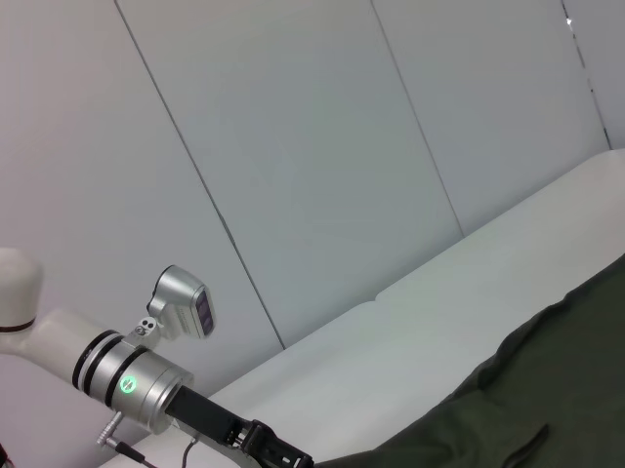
the surface at (465, 336) distance from the grey panelled wall @ (294, 146) = 41.8 cm
the grey panelled wall @ (294, 146) distance from lens = 94.5 cm
closest between the surface at (246, 137) and the surface at (465, 336) = the surface at (465, 336)
the surface at (446, 368)-to-surface at (565, 41) depth gap = 48.5 cm
sensor-to-surface at (467, 150) distance = 107.6 cm
